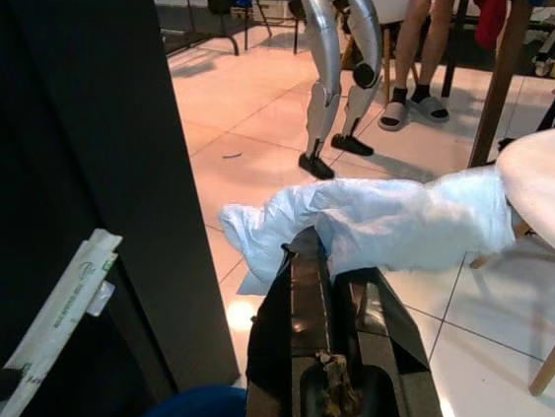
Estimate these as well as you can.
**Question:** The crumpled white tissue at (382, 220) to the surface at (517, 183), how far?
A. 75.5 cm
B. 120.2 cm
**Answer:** A

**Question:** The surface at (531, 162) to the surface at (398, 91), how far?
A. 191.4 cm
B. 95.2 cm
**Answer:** B

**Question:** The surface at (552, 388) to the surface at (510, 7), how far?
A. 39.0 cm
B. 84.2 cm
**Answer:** B

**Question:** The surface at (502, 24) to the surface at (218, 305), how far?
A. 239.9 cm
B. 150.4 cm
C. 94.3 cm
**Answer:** C

